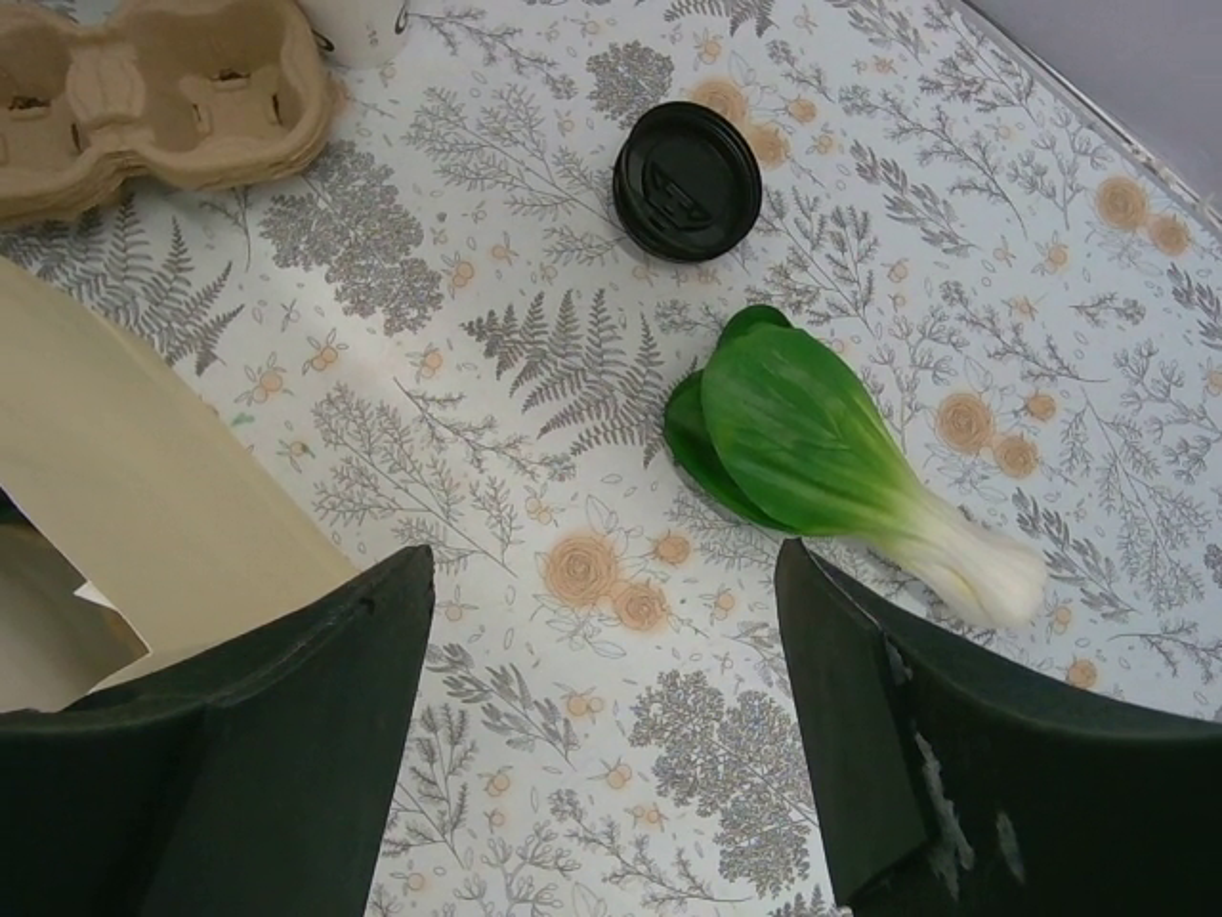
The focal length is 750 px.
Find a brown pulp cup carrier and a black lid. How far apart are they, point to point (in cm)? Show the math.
Brown pulp cup carrier: at (197, 94), depth ≈ 43.3 cm
Black lid: at (690, 186), depth ≈ 45.7 cm
Difference in the image plane ≈ 29.3 cm
Depth difference = 45.7 − 43.3 = 2.4 cm
Total distance = √(difference in the image plane² + depth difference²) = √(29.3² + 2.4²) = 29.4 cm
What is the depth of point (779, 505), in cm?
41.1
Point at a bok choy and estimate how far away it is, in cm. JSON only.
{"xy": [774, 428], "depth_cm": 39.9}
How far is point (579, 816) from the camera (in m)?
0.427
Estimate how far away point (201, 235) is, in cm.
44.5
